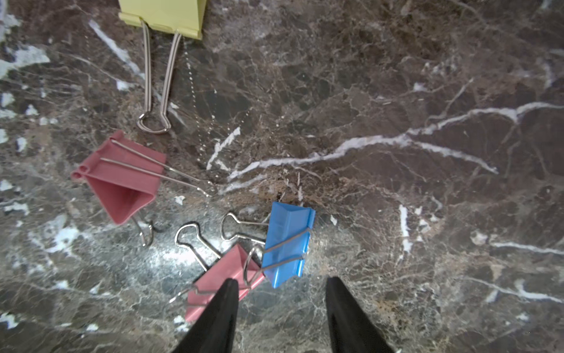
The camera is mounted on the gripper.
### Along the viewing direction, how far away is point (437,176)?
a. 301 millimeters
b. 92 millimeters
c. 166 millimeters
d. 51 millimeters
c

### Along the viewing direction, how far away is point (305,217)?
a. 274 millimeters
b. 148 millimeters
b

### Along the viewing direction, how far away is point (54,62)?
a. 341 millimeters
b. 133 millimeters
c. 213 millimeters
b

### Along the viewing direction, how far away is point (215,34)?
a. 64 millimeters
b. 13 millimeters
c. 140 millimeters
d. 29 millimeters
c

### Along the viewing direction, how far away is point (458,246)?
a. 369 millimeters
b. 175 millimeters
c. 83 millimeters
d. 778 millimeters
b

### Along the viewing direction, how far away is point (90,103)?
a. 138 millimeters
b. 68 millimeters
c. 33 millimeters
a

